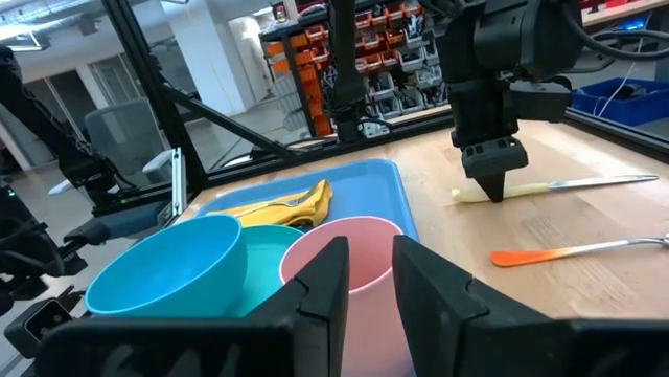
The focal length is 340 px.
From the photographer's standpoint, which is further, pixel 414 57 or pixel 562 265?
pixel 414 57

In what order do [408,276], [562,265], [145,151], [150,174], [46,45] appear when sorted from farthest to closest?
1. [46,45]
2. [145,151]
3. [150,174]
4. [562,265]
5. [408,276]

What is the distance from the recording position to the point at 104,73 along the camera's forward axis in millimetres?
4602

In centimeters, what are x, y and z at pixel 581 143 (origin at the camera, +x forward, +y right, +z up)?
(47.2, 34.8, 6.5)

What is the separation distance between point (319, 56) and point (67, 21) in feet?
13.439

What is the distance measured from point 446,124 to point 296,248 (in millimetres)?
555

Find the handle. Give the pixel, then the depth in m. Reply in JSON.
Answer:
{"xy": [471, 193], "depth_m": 0.421}

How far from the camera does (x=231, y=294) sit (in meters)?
0.306

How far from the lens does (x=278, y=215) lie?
0.471 metres

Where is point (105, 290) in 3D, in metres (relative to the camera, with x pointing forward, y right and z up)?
(0.310, -0.214, -0.093)

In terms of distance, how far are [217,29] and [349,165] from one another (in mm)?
5046

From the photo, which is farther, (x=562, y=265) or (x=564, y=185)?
(x=564, y=185)

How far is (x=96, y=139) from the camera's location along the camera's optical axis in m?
2.003

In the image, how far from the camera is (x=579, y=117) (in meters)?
0.520

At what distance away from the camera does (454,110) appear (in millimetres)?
375

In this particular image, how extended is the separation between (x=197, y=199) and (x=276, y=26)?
6.998 feet

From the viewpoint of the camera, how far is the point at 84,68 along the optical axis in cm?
452.7

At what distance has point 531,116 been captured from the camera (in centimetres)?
37.0
